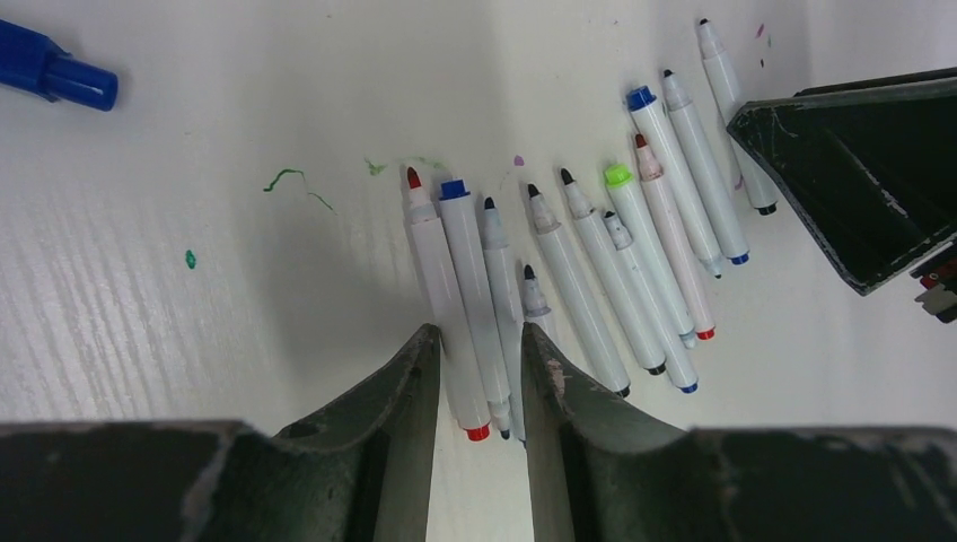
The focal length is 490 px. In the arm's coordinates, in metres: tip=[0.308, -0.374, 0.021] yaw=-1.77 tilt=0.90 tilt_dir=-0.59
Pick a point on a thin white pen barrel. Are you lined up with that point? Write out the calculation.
Thin white pen barrel: pixel (463, 381)
Where the gripper would land if lowered vertically: (467, 327)
Offset right in the image ≈ -0.002 m
Offset up in the image ≈ -0.018 m
Image right, in the arm's axes = (cos(yaw), sin(yaw)) = (cos(-1.77), sin(-1.77)) = (-0.198, -0.980)
Image up, in the arm's axes = (-sin(yaw), cos(yaw)) = (0.980, -0.198)
Move = offset right × image right + offset up × image up = -0.002 × (-0.198, -0.980) + (-0.018) × (0.980, -0.198) = (-0.017, 0.006) m
Target = tip + move = (0.308, -0.374) + (-0.017, 0.006) = (0.291, -0.368) m
Distance to move = √((-0.017)² + 0.006²) = 0.018 m
Lined up (within 0.02 m)? 0.018 < 0.02, so yes
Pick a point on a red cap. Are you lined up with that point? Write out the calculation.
Red cap: pixel (476, 434)
Where the gripper would land if lowered vertically: (467, 327)
Offset right in the image ≈ 0.003 m
Offset up in the image ≈ -0.037 m
Image right, in the arm's axes = (cos(yaw), sin(yaw)) = (cos(-1.77), sin(-1.77)) = (-0.198, -0.980)
Image up, in the arm's axes = (-sin(yaw), cos(yaw)) = (0.980, -0.198)
Move = offset right × image right + offset up × image up = 0.003 × (-0.198, -0.980) + (-0.037) × (0.980, -0.198) = (-0.037, 0.004) m
Target = tip + move = (0.308, -0.374) + (-0.037, 0.004) = (0.271, -0.370) m
Distance to move = √((-0.037)² + 0.004²) = 0.037 m
Lined up (within 0.02 m)? 0.037 ≥ 0.02, so no
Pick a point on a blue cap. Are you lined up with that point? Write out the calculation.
Blue cap: pixel (41, 70)
Where the gripper would land if lowered vertically: (467, 327)
Offset right in the image ≈ -0.101 m
Offset up in the image ≈ 0.063 m
Image right, in the arm's axes = (cos(yaw), sin(yaw)) = (cos(-1.77), sin(-1.77)) = (-0.198, -0.980)
Image up, in the arm's axes = (-sin(yaw), cos(yaw)) = (0.980, -0.198)
Move = offset right × image right + offset up × image up = -0.101 × (-0.198, -0.980) + 0.063 × (0.980, -0.198) = (0.082, 0.087) m
Target = tip + move = (0.308, -0.374) + (0.082, 0.087) = (0.390, -0.287) m
Distance to move = √(0.082² + 0.087²) = 0.120 m
Lined up (within 0.02 m)? 0.120 ≥ 0.02, so no
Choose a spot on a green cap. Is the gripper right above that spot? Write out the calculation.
Green cap: pixel (620, 175)
Where the gripper would land if lowered vertically: (467, 327)
Offset right in the image ≈ 0.055 m
Offset up in the image ≈ 0.050 m
Image right, in the arm's axes = (cos(yaw), sin(yaw)) = (cos(-1.77), sin(-1.77)) = (-0.198, -0.980)
Image up, in the arm's axes = (-sin(yaw), cos(yaw)) = (0.980, -0.198)
Move = offset right × image right + offset up × image up = 0.055 × (-0.198, -0.980) + 0.050 × (0.980, -0.198) = (0.038, -0.064) m
Target = tip + move = (0.308, -0.374) + (0.038, -0.064) = (0.346, -0.438) m
Distance to move = √(0.038² + (-0.064)²) = 0.074 m
Lined up (within 0.02 m)? 0.074 ≥ 0.02, so no
